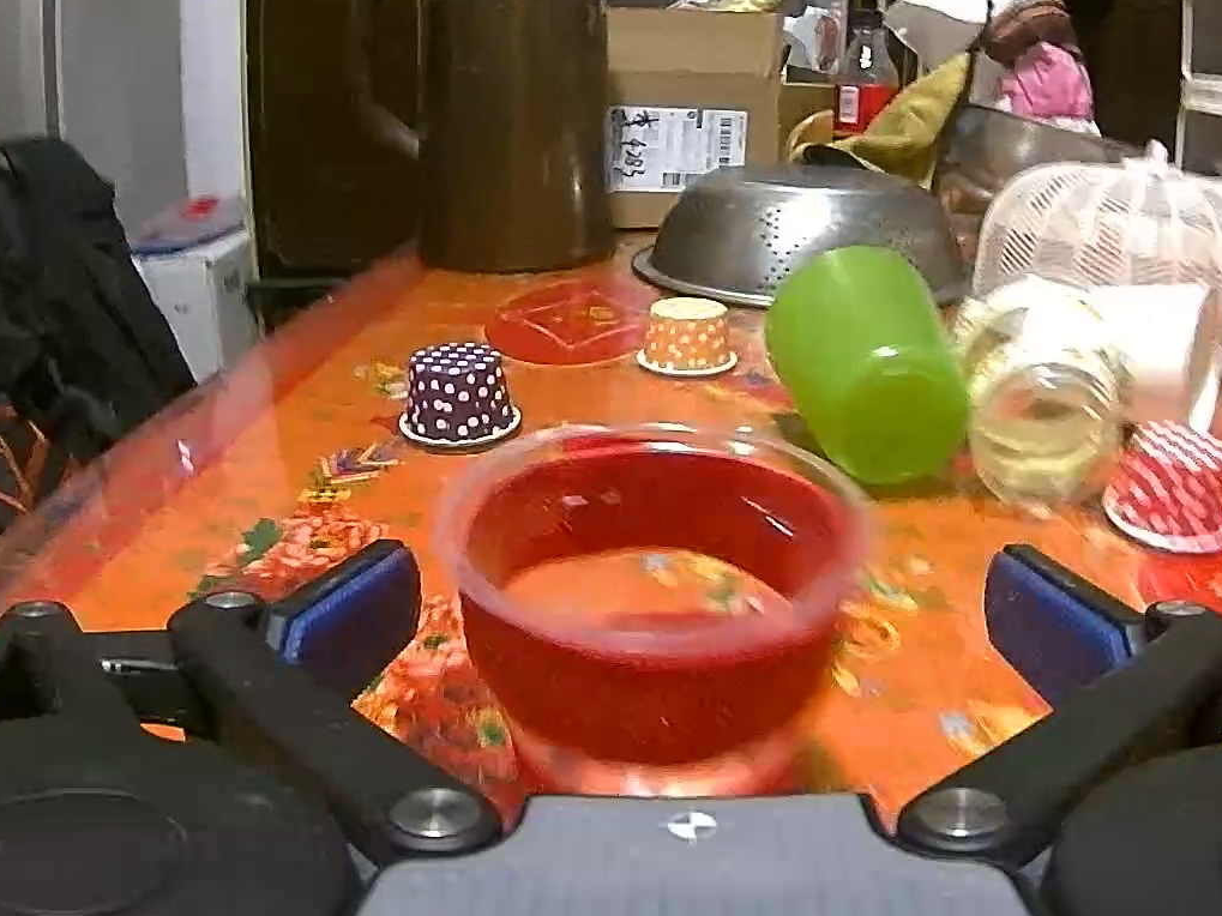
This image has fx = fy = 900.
**Question:** What's the green cup's width?
**Answer:** I'd put it at 0.062 m.

